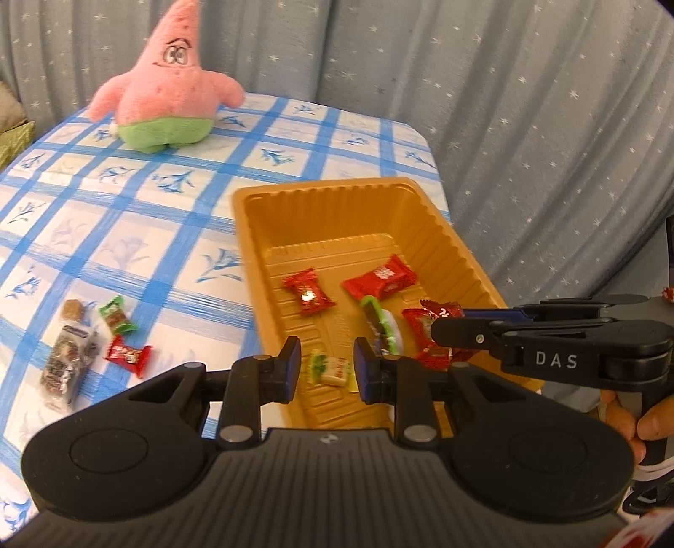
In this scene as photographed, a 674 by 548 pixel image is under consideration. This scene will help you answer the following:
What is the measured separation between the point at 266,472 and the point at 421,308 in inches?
11.56

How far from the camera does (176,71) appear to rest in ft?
1.124

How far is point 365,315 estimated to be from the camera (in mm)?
304

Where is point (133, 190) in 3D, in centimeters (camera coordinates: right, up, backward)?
(-26.6, 10.5, -36.1)

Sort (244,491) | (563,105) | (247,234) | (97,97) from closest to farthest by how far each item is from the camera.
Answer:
(244,491) → (247,234) → (97,97) → (563,105)

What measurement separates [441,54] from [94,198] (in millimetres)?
721

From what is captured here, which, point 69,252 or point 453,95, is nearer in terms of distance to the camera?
point 69,252

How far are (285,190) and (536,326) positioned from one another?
251mm

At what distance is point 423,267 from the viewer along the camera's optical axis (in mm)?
340

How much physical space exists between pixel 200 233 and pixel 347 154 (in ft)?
0.952

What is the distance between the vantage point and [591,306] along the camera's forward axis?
0.478 ft

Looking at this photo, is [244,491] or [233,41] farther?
[233,41]

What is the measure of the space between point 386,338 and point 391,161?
0.365m

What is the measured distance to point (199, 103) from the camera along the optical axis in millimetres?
386

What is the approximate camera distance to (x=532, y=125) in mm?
654

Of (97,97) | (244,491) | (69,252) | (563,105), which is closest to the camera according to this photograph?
(244,491)

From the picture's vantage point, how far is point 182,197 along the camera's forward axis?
368 millimetres

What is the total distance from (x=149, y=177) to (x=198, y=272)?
0.193 metres

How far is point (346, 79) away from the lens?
666 mm

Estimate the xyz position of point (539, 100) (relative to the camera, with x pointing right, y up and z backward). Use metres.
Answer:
(0.547, 0.431, -0.594)

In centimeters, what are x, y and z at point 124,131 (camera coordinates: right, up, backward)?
(-30.1, 20.1, -36.3)

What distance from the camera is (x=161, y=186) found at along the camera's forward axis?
14.68 inches

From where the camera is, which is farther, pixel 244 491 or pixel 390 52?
pixel 390 52
